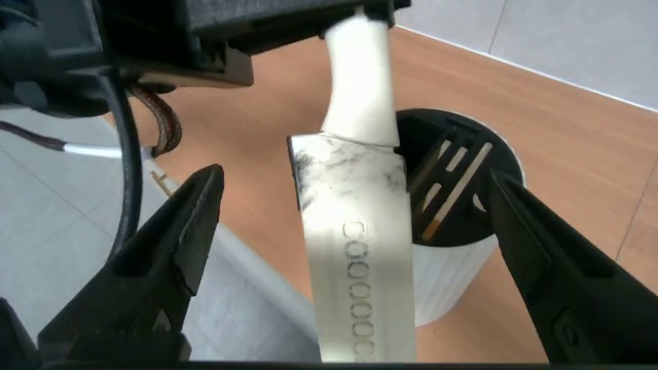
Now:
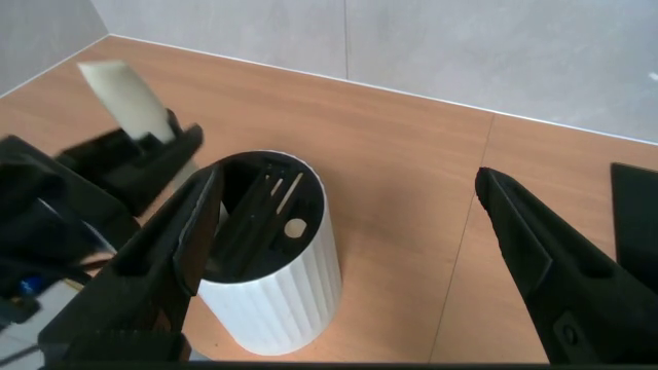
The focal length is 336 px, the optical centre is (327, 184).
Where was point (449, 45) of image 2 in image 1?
[650, 26]
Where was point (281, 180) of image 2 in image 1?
[463, 149]
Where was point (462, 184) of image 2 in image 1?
[624, 195]
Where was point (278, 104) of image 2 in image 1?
[407, 70]
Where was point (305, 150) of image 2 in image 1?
hidden
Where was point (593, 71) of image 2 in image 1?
out of view
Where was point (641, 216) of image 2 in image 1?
out of view
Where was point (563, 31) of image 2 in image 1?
out of view
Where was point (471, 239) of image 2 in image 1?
[630, 260]
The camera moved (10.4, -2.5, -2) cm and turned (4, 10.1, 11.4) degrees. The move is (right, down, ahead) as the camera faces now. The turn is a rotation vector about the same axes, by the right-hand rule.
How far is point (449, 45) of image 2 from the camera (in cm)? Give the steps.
Match in image 1: (650, 26)
Lens distortion: small
Corrected for the turn = (650, 26) rotated by (-4, -10.1, -11.4) degrees = (516, 26)
Shift in x = 516 - 449 = 67 px
Pixels from centre = 516 - 327 = 189 px
Depth = (focal length * move right - pixels from centre * move ahead) / shift = (336 * 10.4 - 189 * (-2)) / 67 = (3494.4 - (-378)) / 67 = 3872.4 / 67 = 57.8 cm
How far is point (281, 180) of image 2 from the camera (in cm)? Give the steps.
Match in image 1: (463, 149)
Lens distortion: small
Corrected for the turn = (463, 149) rotated by (-4, -10.1, -11.4) degrees = (391, 155)
Shift in x = 391 - 281 = 110 px
Pixels from centre = 391 - 327 = 64 px
Depth = (focal length * move right - pixels from centre * move ahead) / shift = (336 * 10.4 - 64 * (-2)) / 110 = (3494.4 - (-128)) / 110 = 3622.4 / 110 = 32.9 cm
